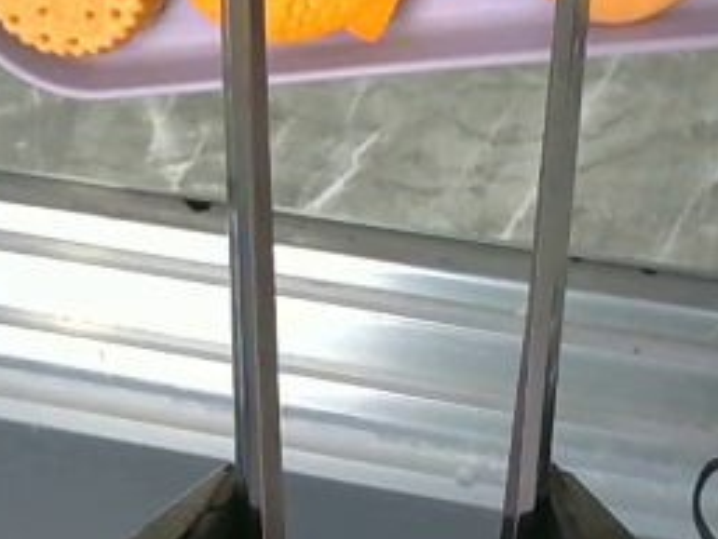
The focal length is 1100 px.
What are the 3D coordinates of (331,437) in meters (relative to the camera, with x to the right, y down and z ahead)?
(-0.009, 0.054, 0.350)

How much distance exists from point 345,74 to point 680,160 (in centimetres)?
8.4

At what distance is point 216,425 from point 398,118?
130 millimetres

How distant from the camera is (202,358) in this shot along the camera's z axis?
345 millimetres

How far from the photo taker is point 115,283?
33.7 centimetres

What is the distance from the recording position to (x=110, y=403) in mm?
367

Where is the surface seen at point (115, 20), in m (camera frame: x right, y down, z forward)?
(-0.057, -0.059, 0.271)

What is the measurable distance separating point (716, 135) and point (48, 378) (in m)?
0.226

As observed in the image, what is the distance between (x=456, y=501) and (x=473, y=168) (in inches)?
4.77

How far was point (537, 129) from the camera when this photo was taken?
274mm

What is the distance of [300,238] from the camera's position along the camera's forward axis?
0.312 meters

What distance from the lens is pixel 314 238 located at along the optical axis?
31.0 centimetres

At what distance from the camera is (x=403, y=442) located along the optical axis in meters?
0.343

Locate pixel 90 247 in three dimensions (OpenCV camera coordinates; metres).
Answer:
(-0.079, -0.006, 0.332)

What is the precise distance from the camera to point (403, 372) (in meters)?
0.328

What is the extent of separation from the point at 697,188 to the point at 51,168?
0.178m

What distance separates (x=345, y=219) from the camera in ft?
0.998

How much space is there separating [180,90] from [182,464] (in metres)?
0.147
